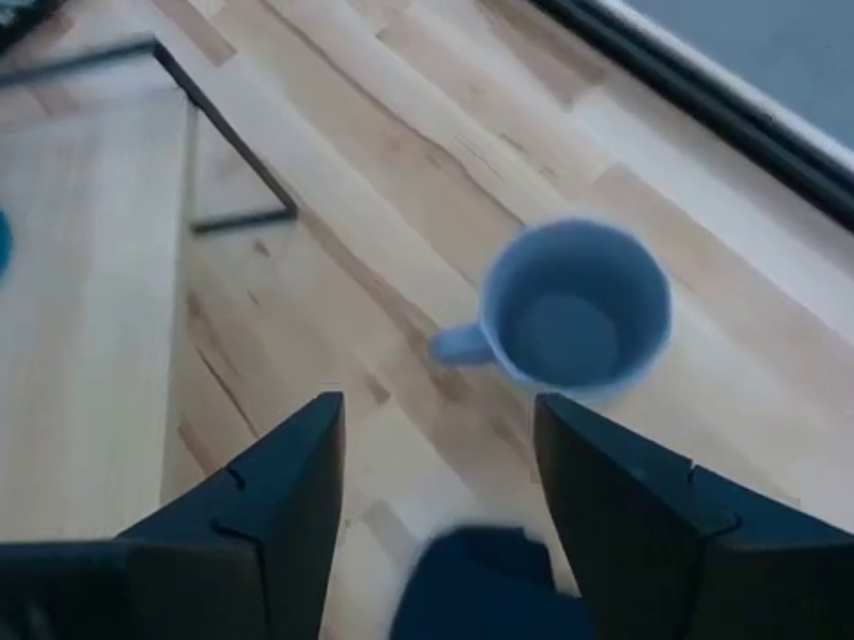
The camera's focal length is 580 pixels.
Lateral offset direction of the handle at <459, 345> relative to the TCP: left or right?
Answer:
right
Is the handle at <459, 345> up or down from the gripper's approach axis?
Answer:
down
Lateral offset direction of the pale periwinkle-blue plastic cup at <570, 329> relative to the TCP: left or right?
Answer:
right
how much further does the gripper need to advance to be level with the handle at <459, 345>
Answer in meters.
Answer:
0.175m
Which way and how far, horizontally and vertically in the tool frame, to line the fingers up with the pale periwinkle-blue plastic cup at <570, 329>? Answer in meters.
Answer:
right 0.094m, down 0.076m
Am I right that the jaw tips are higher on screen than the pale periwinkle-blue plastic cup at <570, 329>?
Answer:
no
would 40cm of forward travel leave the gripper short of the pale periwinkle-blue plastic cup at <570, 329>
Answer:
no
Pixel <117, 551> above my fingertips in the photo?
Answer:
no
